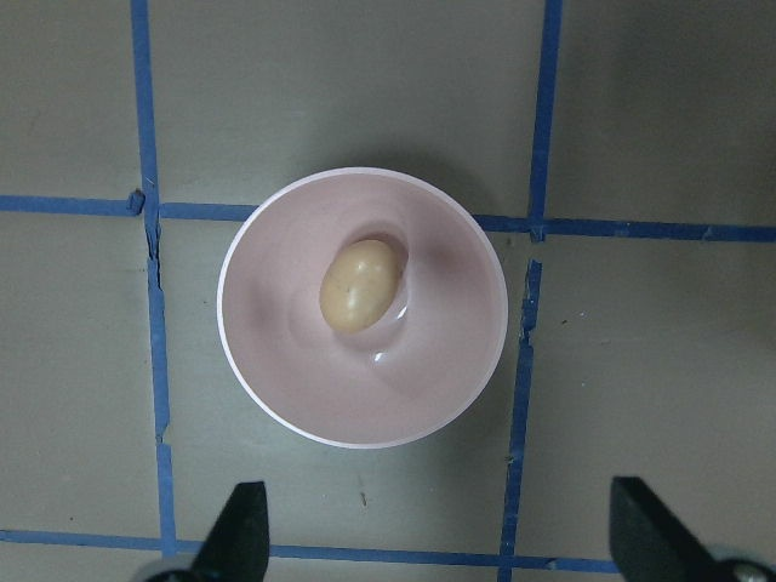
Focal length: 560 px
Prompt: Range to the egg at (359, 284)?
1: 0.318 meters 2: 0.189 meters 3: 0.534 meters
Response: 1

Prompt: Range to the pink bowl at (378, 387)?
1: 0.334 meters 2: 0.501 meters
Response: 1

Prompt: Let me know whether the egg at (359, 284) exceeds 0.06 meters in width.
1: Yes 2: No
Response: 2

Prompt: Set the gripper width for the pink bowl at (378, 387): how wide is it?
1: 0.069 meters 2: 0.149 meters
Response: 2

